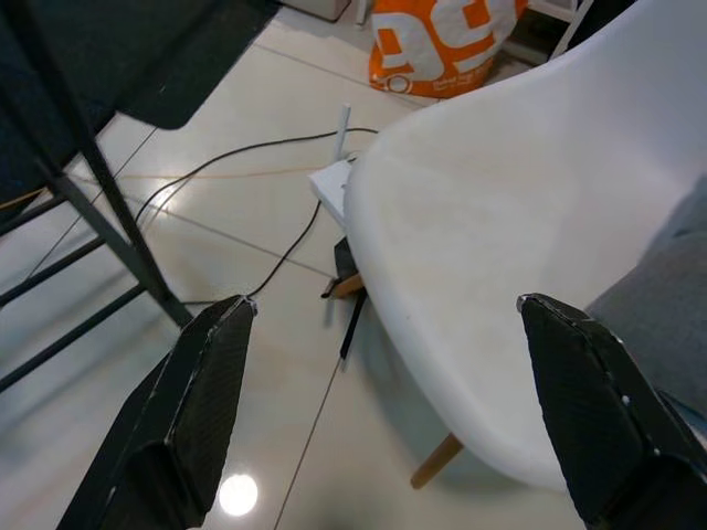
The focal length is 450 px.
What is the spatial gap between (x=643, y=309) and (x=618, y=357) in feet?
1.411

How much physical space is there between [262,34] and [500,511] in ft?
4.120

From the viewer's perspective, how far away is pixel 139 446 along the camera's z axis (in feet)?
0.216

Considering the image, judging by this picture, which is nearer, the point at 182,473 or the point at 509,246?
the point at 182,473

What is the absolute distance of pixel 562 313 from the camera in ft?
0.315

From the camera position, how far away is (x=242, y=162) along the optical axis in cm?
105.0

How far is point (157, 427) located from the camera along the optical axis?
0.068 metres

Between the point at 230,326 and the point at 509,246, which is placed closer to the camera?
the point at 230,326

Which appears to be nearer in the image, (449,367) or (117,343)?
(449,367)

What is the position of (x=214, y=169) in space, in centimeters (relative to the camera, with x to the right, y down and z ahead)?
(-31.3, -21.3, 103.6)

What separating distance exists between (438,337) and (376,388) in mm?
423

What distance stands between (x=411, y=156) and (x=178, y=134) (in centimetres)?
71.5

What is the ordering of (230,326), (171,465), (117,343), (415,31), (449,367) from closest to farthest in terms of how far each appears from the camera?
(171,465) < (230,326) < (449,367) < (117,343) < (415,31)

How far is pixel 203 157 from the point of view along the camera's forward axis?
1046 mm

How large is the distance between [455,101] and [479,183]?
0.132 metres

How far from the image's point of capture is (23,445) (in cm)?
76.4

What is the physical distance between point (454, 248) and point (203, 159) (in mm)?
729

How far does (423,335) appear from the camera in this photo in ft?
1.536

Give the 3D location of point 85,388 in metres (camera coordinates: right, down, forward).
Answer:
(-0.472, 0.223, 0.805)

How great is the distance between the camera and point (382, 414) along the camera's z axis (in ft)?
2.740

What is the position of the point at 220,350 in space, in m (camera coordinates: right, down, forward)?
(-0.026, 0.017, 0.089)

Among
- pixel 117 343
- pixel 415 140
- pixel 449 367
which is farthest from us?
pixel 117 343

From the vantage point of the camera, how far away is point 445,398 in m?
0.440
